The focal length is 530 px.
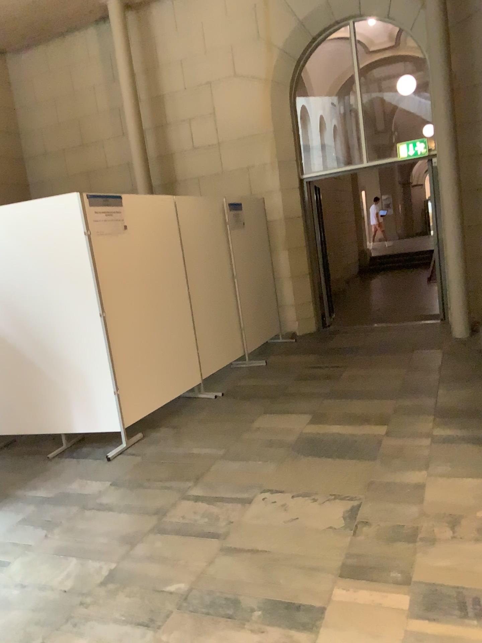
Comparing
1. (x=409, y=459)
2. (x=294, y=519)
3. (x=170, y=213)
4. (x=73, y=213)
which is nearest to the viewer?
(x=294, y=519)

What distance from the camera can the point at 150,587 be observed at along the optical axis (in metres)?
2.33

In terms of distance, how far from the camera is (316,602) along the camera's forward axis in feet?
6.90

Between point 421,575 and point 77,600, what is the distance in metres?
1.47

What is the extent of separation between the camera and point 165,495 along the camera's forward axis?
3.21 m

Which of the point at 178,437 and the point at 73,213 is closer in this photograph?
the point at 73,213

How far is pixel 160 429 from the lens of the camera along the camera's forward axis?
172 inches

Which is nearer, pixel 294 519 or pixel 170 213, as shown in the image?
pixel 294 519

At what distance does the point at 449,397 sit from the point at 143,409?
2.44 metres

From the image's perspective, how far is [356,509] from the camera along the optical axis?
2.74m

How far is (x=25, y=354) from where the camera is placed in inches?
165

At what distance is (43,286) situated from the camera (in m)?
4.04

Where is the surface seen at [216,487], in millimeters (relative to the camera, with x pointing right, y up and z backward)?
(-157, -1013, -3211)

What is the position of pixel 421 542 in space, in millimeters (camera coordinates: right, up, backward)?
(813, -1008, -2404)

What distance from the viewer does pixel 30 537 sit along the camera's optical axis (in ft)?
9.63

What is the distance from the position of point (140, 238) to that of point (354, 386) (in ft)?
7.38

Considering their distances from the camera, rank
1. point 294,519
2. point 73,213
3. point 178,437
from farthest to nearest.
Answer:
point 178,437 → point 73,213 → point 294,519

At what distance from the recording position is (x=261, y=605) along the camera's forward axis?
2125 millimetres

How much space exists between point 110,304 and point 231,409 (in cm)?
139

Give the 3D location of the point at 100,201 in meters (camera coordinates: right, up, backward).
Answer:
(-1.08, 0.91, -4.07)

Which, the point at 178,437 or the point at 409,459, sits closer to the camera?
the point at 409,459

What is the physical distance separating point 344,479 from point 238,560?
897 millimetres

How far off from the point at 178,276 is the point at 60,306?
1194 millimetres
